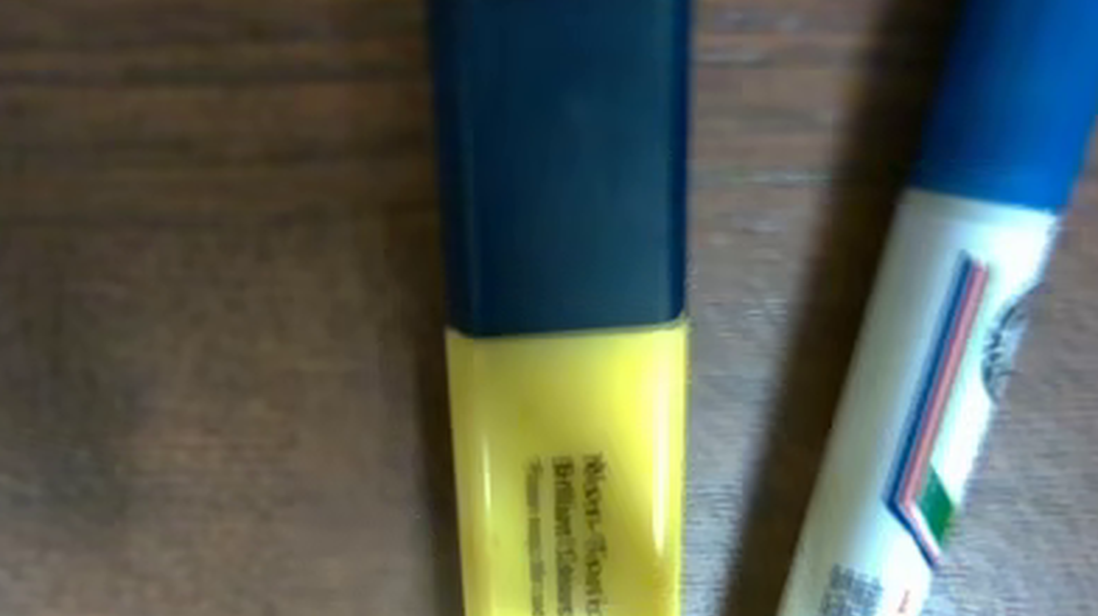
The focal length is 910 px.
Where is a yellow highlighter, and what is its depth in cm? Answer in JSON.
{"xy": [558, 43], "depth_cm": 8.1}
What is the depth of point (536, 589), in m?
0.100
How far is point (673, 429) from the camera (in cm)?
9.5
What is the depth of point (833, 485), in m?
0.106
